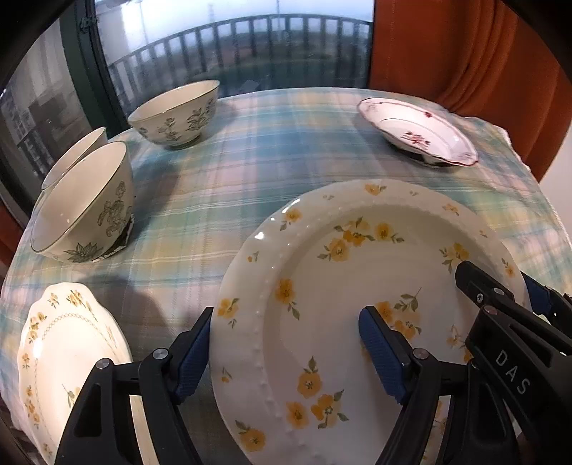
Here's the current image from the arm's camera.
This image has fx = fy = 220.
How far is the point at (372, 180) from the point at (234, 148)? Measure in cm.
16.2
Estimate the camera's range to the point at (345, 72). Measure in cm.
41.4
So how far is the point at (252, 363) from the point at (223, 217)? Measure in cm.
12.1
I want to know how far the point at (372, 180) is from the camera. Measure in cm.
14.1
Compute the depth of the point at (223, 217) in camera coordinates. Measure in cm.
17.2
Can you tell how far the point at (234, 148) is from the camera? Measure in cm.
22.7
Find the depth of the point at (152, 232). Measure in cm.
16.6
